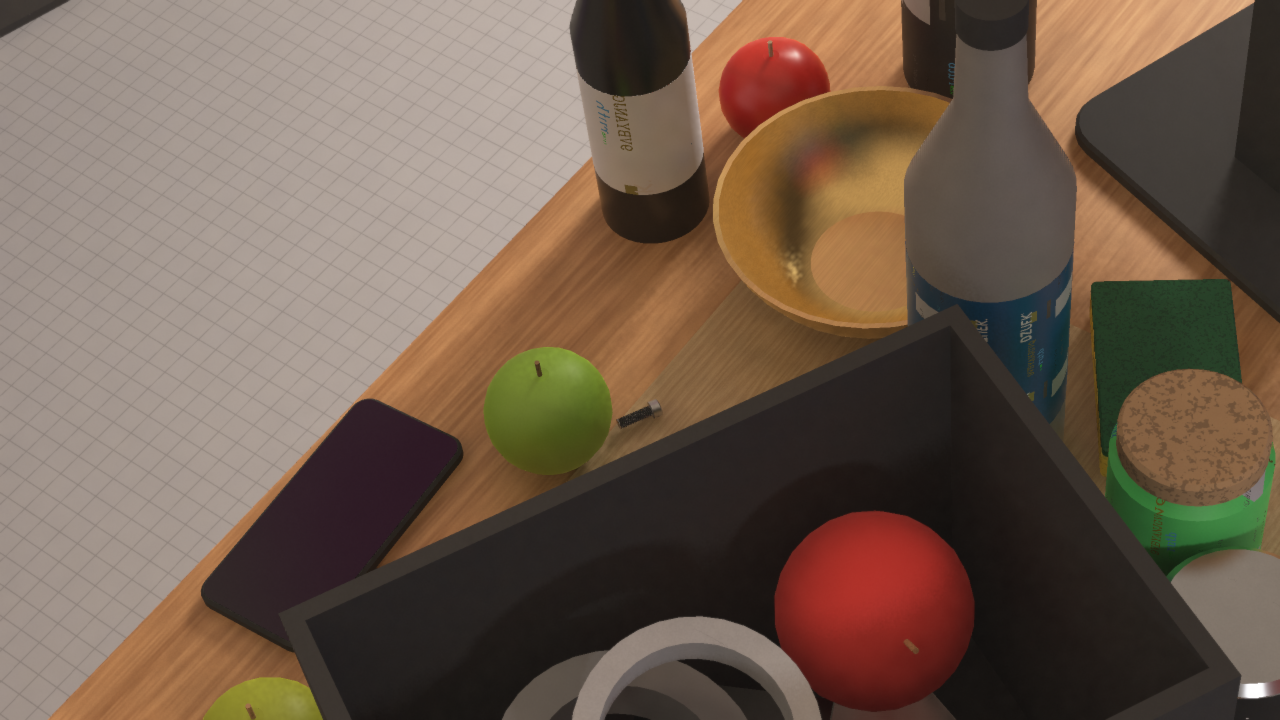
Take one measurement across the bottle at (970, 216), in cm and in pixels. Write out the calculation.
True size: about 7.4 cm
Opposite edges: (904, 213), (1074, 221)
Size in pixels = sqrt((1074 - 904)^2 + (221 - 213)^2) = 170 px
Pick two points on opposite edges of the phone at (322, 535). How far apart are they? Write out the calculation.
True size: about 14.3 cm
Opposite edges: (245, 627), (420, 420)
Size in pixels = sqrt((420 - 245)^2 + (627 - 420)^2) = 271 px
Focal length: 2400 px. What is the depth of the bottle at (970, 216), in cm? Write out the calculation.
Depth = focal length * true size / size in pixels = 2400 * 7.4 / 170 = 104.5 cm
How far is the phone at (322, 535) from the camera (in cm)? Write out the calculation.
Depth = focal length * true size / size in pixels = 2400 * 14.3 / 271 = 126.6 cm
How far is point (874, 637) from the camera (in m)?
0.946
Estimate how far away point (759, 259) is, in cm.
127.0
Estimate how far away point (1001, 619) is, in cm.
107.8
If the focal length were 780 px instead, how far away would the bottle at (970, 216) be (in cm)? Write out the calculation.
Depth = focal length * true size / size in pixels = 780 * 7.4 / 170 = 34.0 cm
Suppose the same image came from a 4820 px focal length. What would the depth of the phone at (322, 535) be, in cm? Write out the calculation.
Depth = focal length * true size / size in pixels = 4820 * 14.3 / 271 = 254.3 cm
